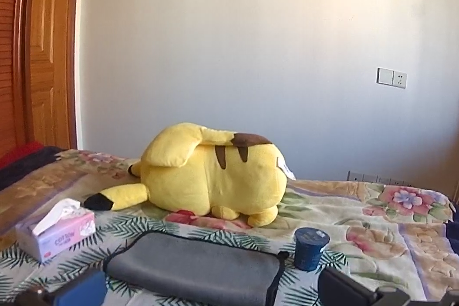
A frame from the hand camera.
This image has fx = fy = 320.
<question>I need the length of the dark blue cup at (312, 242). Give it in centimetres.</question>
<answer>8.1 centimeters, roughly.</answer>
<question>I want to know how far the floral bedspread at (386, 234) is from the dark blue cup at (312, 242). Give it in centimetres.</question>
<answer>Just about 32.6 centimeters.</answer>
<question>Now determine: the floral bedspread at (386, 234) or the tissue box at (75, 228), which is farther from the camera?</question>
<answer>That would be the floral bedspread.</answer>
